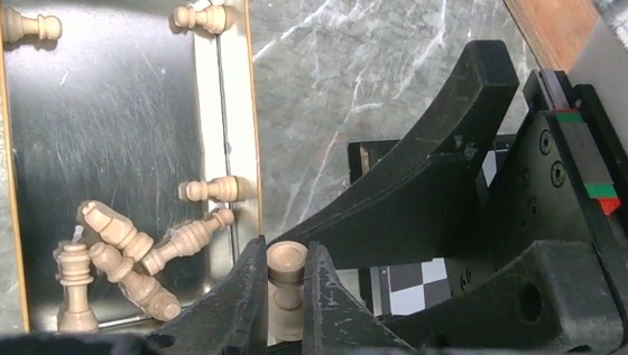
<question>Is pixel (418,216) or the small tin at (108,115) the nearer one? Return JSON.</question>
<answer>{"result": "pixel (418,216)"}</answer>
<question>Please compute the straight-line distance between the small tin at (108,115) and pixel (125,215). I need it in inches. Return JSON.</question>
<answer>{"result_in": 2.2}</answer>
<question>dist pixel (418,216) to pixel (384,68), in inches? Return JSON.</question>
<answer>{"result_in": 8.8}</answer>
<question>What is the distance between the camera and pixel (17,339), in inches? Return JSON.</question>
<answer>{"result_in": 1.3}</answer>
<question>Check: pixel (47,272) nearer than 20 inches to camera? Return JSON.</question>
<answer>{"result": true}</answer>
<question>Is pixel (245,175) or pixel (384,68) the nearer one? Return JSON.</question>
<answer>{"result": "pixel (245,175)"}</answer>
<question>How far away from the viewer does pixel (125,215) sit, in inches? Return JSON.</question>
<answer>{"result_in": 10.5}</answer>
